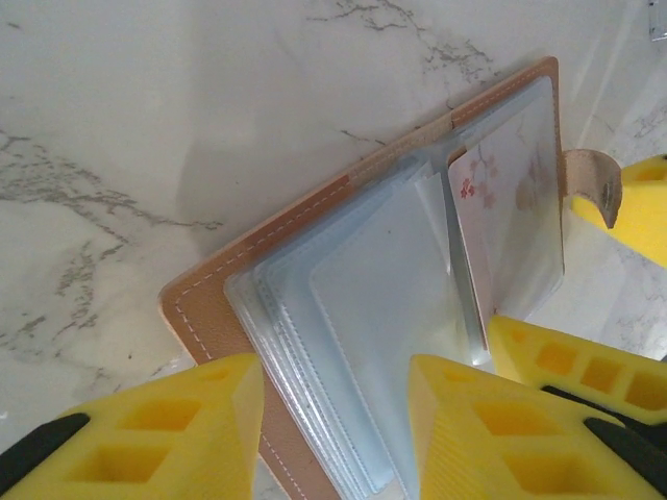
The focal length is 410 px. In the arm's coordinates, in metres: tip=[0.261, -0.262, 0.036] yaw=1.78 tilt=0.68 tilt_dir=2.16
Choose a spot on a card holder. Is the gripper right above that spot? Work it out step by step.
Card holder: at (200, 315)
Going straight down, the gripper lands at: (299, 346)
Gap right in the image ≈ -0.023 m
Gap up in the image ≈ 0.012 m
Image right, in the arm's axes = (cos(yaw), sin(yaw)) = (cos(1.78), sin(1.78)) = (-0.208, 0.978)
Image up, in the arm's axes = (-sin(yaw), cos(yaw)) = (-0.978, -0.208)
Move = gap right * image right + gap up * image up = -0.023 * (-0.208, 0.978) + 0.012 * (-0.978, -0.208) = (-0.007, -0.025) m
Goal = tip + move = (0.261, -0.262) + (-0.007, -0.025) = (0.254, -0.287) m
Distance to move = sqrt((-0.007)^2 + (-0.025)^2) = 0.026 m
Lined up (within 0.02 m)? 0.026 >= 0.02, so no
